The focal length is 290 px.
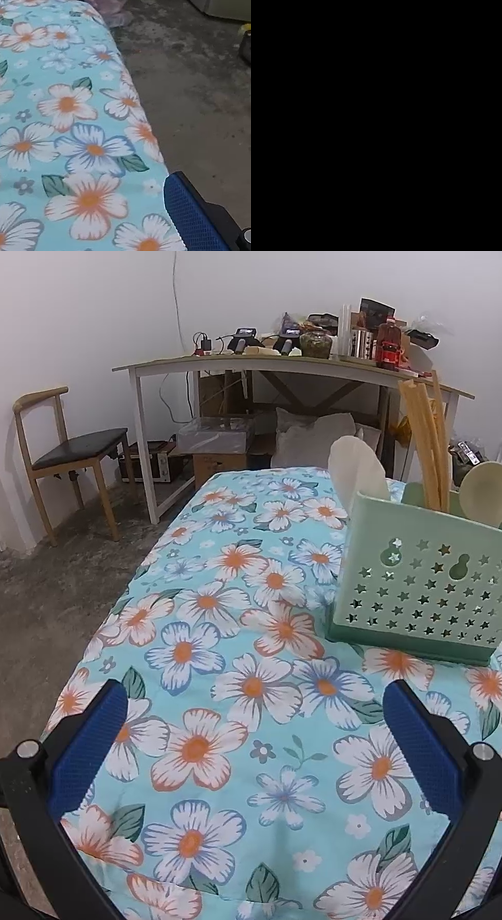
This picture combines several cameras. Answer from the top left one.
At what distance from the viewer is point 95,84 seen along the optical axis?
35.2 cm

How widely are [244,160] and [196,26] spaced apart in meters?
1.02

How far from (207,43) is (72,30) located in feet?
4.35

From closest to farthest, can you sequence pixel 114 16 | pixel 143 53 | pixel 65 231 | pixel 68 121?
pixel 65 231, pixel 68 121, pixel 143 53, pixel 114 16

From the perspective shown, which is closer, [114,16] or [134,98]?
[134,98]

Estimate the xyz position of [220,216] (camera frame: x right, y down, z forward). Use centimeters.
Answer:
(3.3, 3.0, 8.7)

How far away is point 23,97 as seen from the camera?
313 mm

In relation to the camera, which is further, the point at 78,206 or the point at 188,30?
the point at 188,30

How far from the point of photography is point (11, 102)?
306 mm

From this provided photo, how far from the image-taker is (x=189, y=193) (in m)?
0.10

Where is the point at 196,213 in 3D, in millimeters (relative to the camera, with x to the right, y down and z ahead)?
(25, 29, 92)

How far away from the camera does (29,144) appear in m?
0.27

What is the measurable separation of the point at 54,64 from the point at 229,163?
821mm

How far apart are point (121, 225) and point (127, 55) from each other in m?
1.18

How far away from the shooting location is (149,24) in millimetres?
1612

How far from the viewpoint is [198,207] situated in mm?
93

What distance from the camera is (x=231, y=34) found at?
172.9 cm

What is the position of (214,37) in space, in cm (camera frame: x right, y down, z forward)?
(57.3, -51.2, 164.8)

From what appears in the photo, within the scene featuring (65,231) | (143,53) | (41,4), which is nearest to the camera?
(65,231)

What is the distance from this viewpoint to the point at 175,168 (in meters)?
0.94

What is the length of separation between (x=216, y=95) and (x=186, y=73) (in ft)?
0.59

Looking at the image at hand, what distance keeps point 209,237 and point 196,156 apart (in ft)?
3.08
